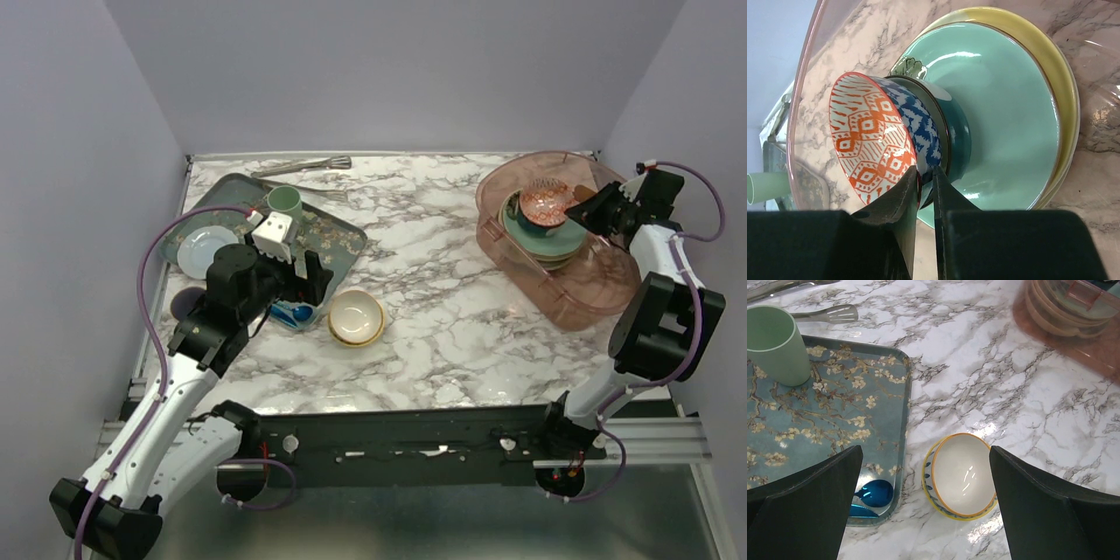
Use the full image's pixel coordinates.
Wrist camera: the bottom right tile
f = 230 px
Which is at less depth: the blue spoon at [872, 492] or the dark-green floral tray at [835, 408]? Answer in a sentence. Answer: Between the blue spoon at [872, 492] and the dark-green floral tray at [835, 408], the lens is nearest to the blue spoon.
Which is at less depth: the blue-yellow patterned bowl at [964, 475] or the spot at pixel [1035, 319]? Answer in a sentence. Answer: Between the blue-yellow patterned bowl at [964, 475] and the spot at pixel [1035, 319], the lens is nearest to the blue-yellow patterned bowl at [964, 475].
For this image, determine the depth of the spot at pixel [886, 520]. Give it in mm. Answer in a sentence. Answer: In this image, the depth of the spot at pixel [886, 520] is roughly 333mm.
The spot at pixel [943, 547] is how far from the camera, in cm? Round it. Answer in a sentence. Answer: From where the picture was taken, the spot at pixel [943, 547] is about 34cm away.
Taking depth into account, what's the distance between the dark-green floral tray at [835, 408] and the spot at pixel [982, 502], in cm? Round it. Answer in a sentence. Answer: A string stretched from the dark-green floral tray at [835, 408] to the spot at pixel [982, 502] would measure 28cm.
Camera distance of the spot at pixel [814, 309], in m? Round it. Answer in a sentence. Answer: Seen from the camera, the spot at pixel [814, 309] lies at a depth of 0.45m.
